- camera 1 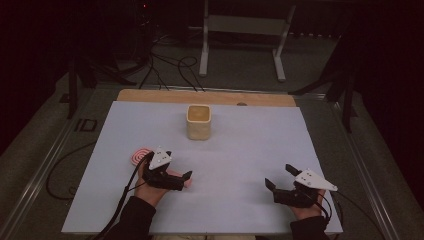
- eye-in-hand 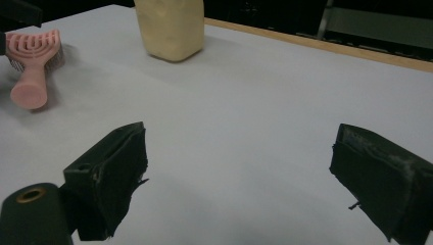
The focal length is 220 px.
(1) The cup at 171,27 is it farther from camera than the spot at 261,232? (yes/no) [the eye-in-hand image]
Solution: Yes.
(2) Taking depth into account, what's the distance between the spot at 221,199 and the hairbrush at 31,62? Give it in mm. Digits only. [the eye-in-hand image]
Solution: 319
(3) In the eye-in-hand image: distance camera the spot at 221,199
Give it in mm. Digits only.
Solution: 176
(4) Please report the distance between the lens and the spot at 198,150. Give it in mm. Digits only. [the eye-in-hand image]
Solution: 215
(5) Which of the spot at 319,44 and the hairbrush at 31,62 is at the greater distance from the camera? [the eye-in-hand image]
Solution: spot at 319,44
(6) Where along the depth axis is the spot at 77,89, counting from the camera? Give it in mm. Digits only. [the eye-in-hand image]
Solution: 297
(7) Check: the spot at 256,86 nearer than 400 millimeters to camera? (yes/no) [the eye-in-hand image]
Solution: Yes.
